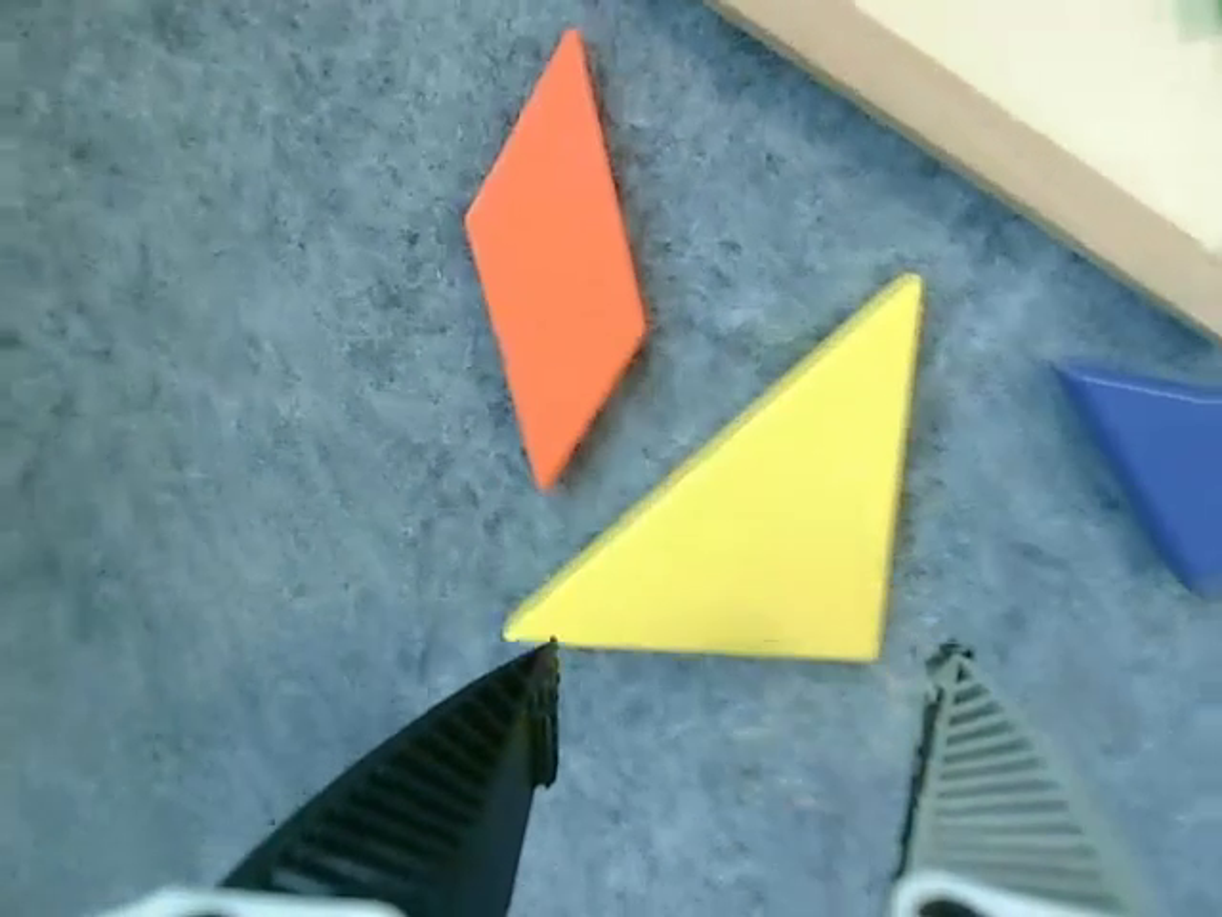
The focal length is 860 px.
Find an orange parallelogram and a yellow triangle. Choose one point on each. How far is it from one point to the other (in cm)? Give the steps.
Orange parallelogram: at (560, 287), depth: about 14.8 cm
Yellow triangle: at (764, 528), depth: about 15.9 cm
Difference in the image plane: about 5.6 cm
Depth difference = 15.9 - 14.8 = 1.1 cm
Straight-line distance = sqrt(difference in the image plane^2 + depth difference^2) = sqrt(5.6^2 + 1.1^2) = 5.7 cm
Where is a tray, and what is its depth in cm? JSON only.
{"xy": [993, 136], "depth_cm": 13.4}
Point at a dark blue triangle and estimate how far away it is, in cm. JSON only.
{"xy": [1156, 461], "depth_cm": 14.6}
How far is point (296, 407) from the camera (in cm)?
16.8
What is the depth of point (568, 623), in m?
0.17
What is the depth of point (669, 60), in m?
0.14
